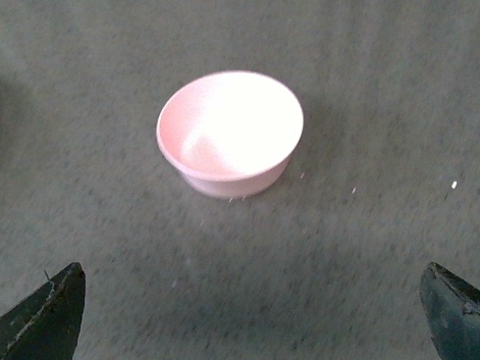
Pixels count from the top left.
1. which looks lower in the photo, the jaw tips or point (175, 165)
the jaw tips
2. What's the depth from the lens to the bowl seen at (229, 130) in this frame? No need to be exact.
~391 millimetres
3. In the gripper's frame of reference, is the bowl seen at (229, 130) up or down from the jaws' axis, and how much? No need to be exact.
82 millimetres down
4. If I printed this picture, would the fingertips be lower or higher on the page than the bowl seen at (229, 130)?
lower
